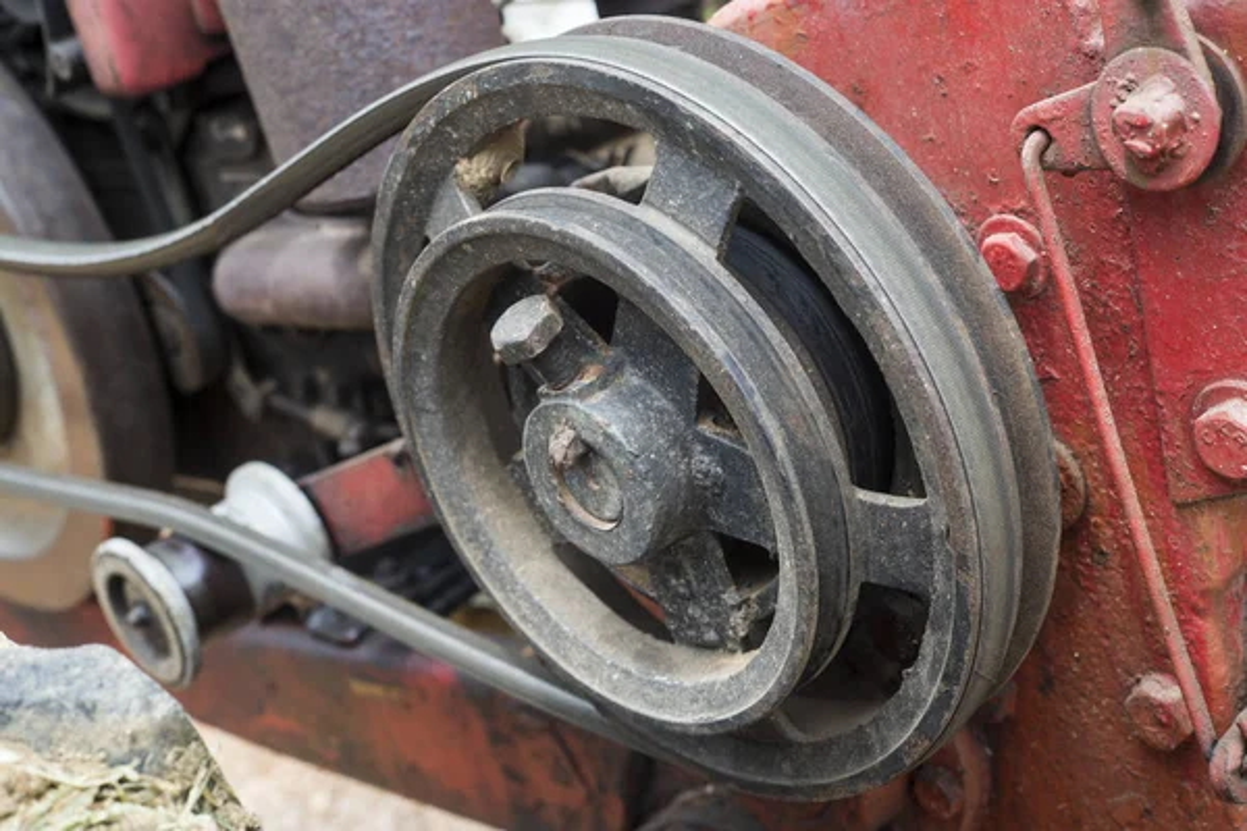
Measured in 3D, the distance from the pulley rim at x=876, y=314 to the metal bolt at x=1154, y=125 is 8.7 cm.
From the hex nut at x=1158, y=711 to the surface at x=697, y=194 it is 20.8 cm.
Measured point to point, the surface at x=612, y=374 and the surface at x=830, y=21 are 12.5 cm apart.
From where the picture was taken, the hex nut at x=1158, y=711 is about 63.1 cm away.
